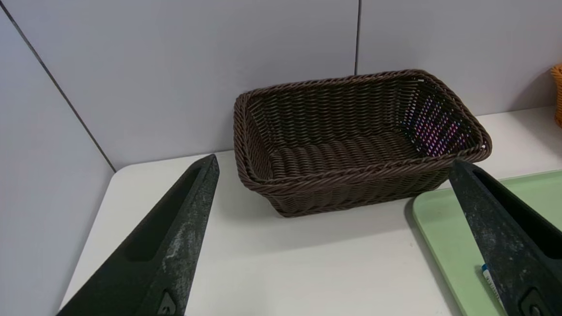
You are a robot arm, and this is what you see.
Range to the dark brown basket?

0.507 m

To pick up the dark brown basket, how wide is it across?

0.189 m

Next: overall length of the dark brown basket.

0.296 m

